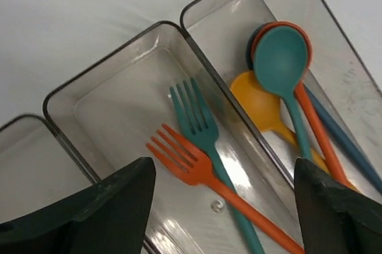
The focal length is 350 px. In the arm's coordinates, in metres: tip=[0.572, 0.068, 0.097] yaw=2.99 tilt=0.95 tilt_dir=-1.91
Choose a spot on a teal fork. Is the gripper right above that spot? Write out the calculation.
Teal fork: at (194, 113)
Going straight down, the gripper lands at: (196, 156)
Error right in the image ≈ -0.001 m
Error up in the image ≈ 0.029 m
Image right, in the arm's axes = (cos(yaw), sin(yaw)) = (cos(2.99), sin(2.99)) = (-0.989, 0.151)
Image up, in the arm's axes = (-sin(yaw), cos(yaw)) = (-0.151, -0.989)
Move = error right · image right + error up · image up = -0.001 · (-0.989, 0.151) + 0.029 · (-0.151, -0.989) = (-0.003, -0.029) m
Goal = tip + move = (0.572, 0.068) + (-0.003, -0.029) = (0.569, 0.039) m
Length of the move = √((-0.003)² + (-0.029)²) = 0.029 m
Lined up (within 0.02 m)? 0.029 ≥ 0.02, so no
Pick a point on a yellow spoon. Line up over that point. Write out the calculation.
Yellow spoon: at (252, 96)
Going straight down, the gripper lands at: (196, 156)
Error right in the image ≈ 0.037 m
Error up in the image ≈ 0.040 m
Image right, in the arm's axes = (cos(yaw), sin(yaw)) = (cos(2.99), sin(2.99)) = (-0.989, 0.151)
Image up, in the arm's axes = (-sin(yaw), cos(yaw)) = (-0.151, -0.989)
Move = error right · image right + error up · image up = 0.037 · (-0.989, 0.151) + 0.040 · (-0.151, -0.989) = (-0.043, -0.034) m
Goal = tip + move = (0.572, 0.068) + (-0.043, -0.034) = (0.529, 0.034) m
Length of the move = √((-0.043)² + (-0.034)²) = 0.055 m
Lined up already (within 0.02 m)? 0.055 ≥ 0.02, so no
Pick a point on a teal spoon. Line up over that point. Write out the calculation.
Teal spoon: at (282, 64)
Going straight down, the gripper lands at: (196, 156)
Error right in the image ≈ 0.055 m
Error up in the image ≈ 0.061 m
Image right, in the arm's axes = (cos(yaw), sin(yaw)) = (cos(2.99), sin(2.99)) = (-0.989, 0.151)
Image up, in the arm's axes = (-sin(yaw), cos(yaw)) = (-0.151, -0.989)
Move = error right · image right + error up · image up = 0.055 · (-0.989, 0.151) + 0.061 · (-0.151, -0.989) = (-0.064, -0.052) m
Goal = tip + move = (0.572, 0.068) + (-0.064, -0.052) = (0.508, 0.016) m
Length of the move = √((-0.064)² + (-0.052)²) = 0.082 m
Lined up already (within 0.02 m)? 0.082 ≥ 0.02, so no
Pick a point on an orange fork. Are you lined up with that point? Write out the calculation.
Orange fork: at (256, 219)
Going straight down, the gripper lands at: (196, 156)
Error right in the image ≈ 0.042 m
Error up in the image ≈ -0.044 m
Image right, in the arm's axes = (cos(yaw), sin(yaw)) = (cos(2.99), sin(2.99)) = (-0.989, 0.151)
Image up, in the arm's axes = (-sin(yaw), cos(yaw)) = (-0.151, -0.989)
Move = error right · image right + error up · image up = 0.042 · (-0.989, 0.151) + (-0.044) · (-0.151, -0.989) = (-0.035, 0.050) m
Goal = tip + move = (0.572, 0.068) + (-0.035, 0.050) = (0.537, 0.118) m
Length of the move = √((-0.035)² + 0.050²) = 0.061 m
Lined up (within 0.02 m)? 0.061 ≥ 0.02, so no
